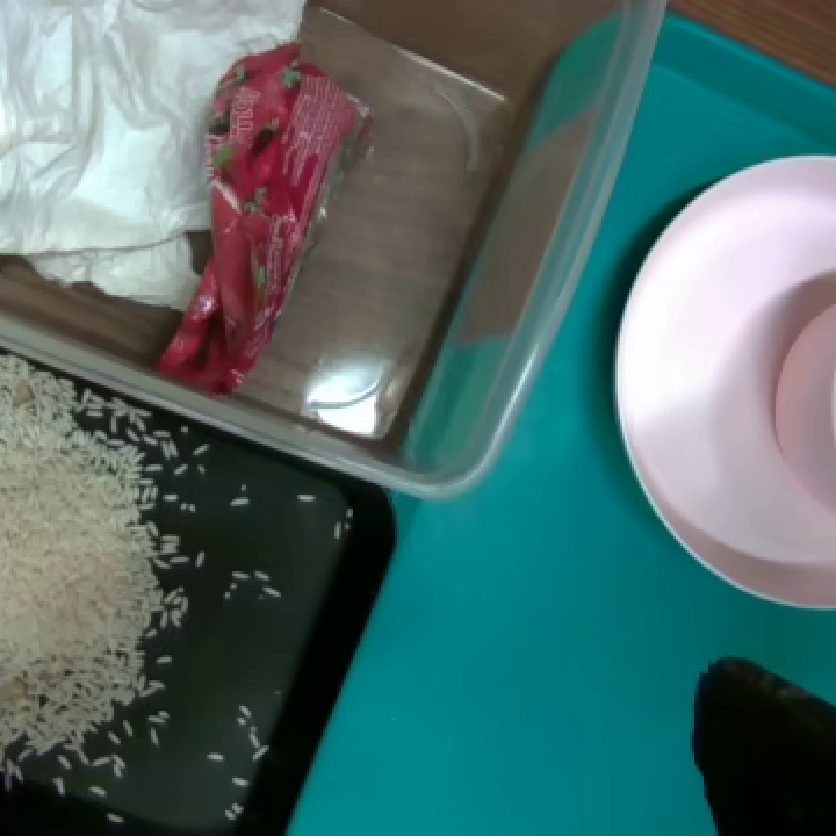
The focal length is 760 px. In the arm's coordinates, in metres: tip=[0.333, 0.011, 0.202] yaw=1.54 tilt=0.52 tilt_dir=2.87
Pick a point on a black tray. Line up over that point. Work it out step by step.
Black tray: pixel (261, 649)
Where the gripper would land: (265, 526)
Gap right in the image: about 0.000 m
Gap up in the image: about -0.049 m
Image right, in the arm's axes = (cos(yaw), sin(yaw)) = (cos(1.54), sin(1.54)) = (0.031, 1.000)
Image up, in the arm's axes = (-sin(yaw), cos(yaw)) = (-1.000, 0.031)
Move = gap right * image right + gap up * image up = 0.000 * (0.031, 1.000) + (-0.049) * (-1.000, 0.031) = (0.049, -0.002) m
Target = tip + move = (0.333, 0.011) + (0.049, -0.002) = (0.382, 0.009) m
Length of the move = sqrt(0.049^2 + (-0.002)^2) = 0.049 m
Lined up before moving (within 0.02 m)? 0.049 >= 0.02, so no
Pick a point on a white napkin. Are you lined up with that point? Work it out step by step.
White napkin: pixel (49, 91)
Where the gripper would land: (265, 526)
Gap right in the image: about -0.079 m
Gap up in the image: about 0.152 m
Image right, in the arm's axes = (cos(yaw), sin(yaw)) = (cos(1.54), sin(1.54)) = (0.031, 1.000)
Image up, in the arm's axes = (-sin(yaw), cos(yaw)) = (-1.000, 0.031)
Move = gap right * image right + gap up * image up = -0.079 * (0.031, 1.000) + 0.152 * (-1.000, 0.031) = (-0.154, -0.074) m
Target = tip + move = (0.333, 0.011) + (-0.154, -0.074) = (0.179, -0.063) m
Length of the move = sqrt((-0.154)^2 + (-0.074)^2) = 0.171 m
Lined up (within 0.02 m)? 0.171 >= 0.02, so no
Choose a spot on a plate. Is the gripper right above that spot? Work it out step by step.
Plate: pixel (804, 228)
Where the gripper would land: (265, 526)
Gap right in the image: about 0.230 m
Gap up in the image: about 0.129 m
Image right, in the arm's axes = (cos(yaw), sin(yaw)) = (cos(1.54), sin(1.54)) = (0.031, 1.000)
Image up, in the arm's axes = (-sin(yaw), cos(yaw)) = (-1.000, 0.031)
Move = gap right * image right + gap up * image up = 0.230 * (0.031, 1.000) + 0.129 * (-1.000, 0.031) = (-0.122, 0.234) m
Target = tip + move = (0.333, 0.011) + (-0.122, 0.234) = (0.211, 0.245) m
Length of the move = sqrt((-0.122)^2 + 0.234^2) = 0.264 m
Lined up (within 0.02 m)? 0.264 >= 0.02, so no
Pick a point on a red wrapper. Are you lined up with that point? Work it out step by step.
Red wrapper: pixel (286, 126)
Where the gripper would land: (265, 526)
Gap right in the image: about 0.003 m
Gap up in the image: about 0.142 m
Image right, in the arm's axes = (cos(yaw), sin(yaw)) = (cos(1.54), sin(1.54)) = (0.031, 1.000)
Image up, in the arm's axes = (-sin(yaw), cos(yaw)) = (-1.000, 0.031)
Move = gap right * image right + gap up * image up = 0.003 * (0.031, 1.000) + 0.142 * (-1.000, 0.031) = (-0.142, 0.007) m
Target = tip + move = (0.333, 0.011) + (-0.142, 0.007) = (0.191, 0.018) m
Length of the move = sqrt((-0.142)^2 + 0.007^2) = 0.142 m
Lined up (within 0.02 m)? 0.142 >= 0.02, so no
